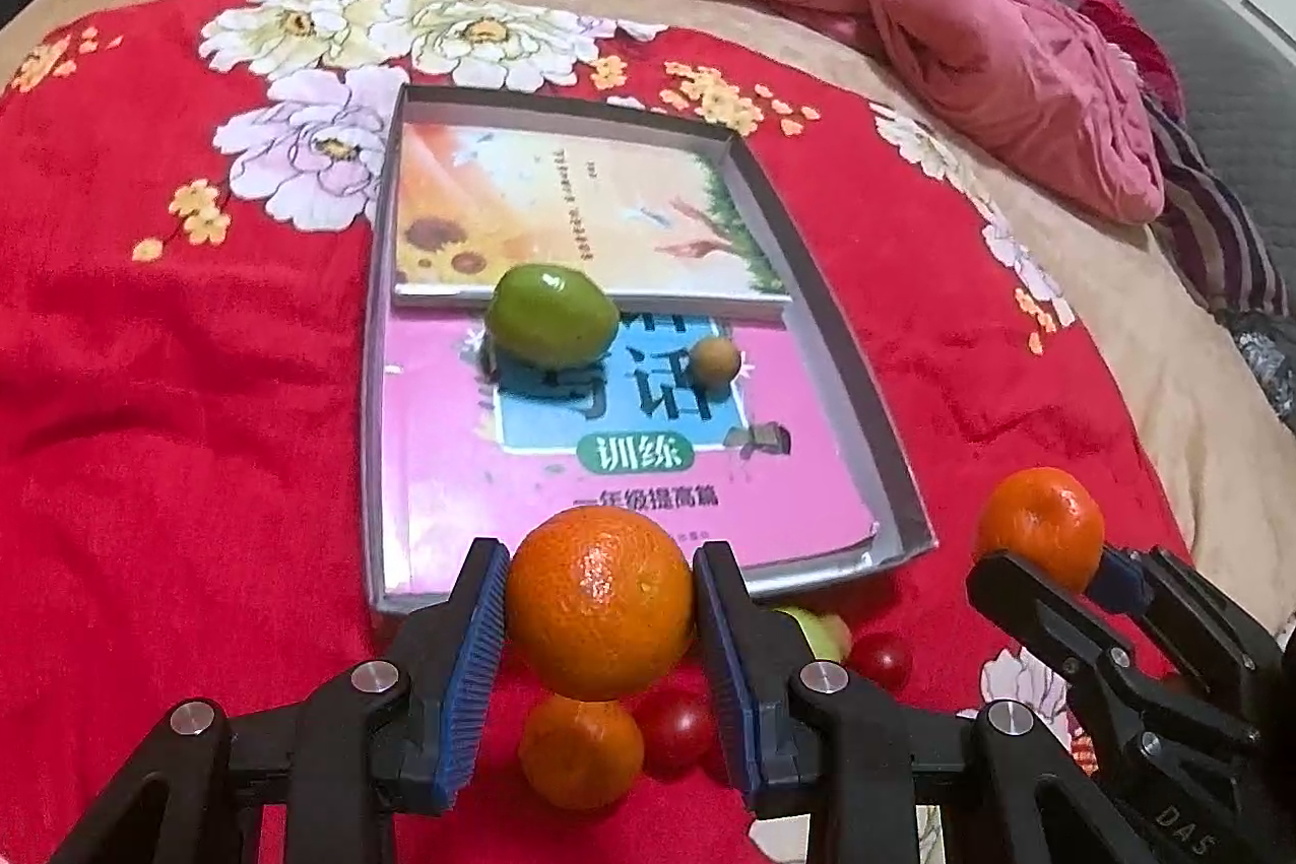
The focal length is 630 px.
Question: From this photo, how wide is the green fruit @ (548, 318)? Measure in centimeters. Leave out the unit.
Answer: 5.2

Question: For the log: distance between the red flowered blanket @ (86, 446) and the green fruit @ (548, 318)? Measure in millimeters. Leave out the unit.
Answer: 206

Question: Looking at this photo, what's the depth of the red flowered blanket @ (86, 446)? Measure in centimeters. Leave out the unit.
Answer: 19.3

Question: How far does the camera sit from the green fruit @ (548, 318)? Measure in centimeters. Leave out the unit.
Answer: 24.3

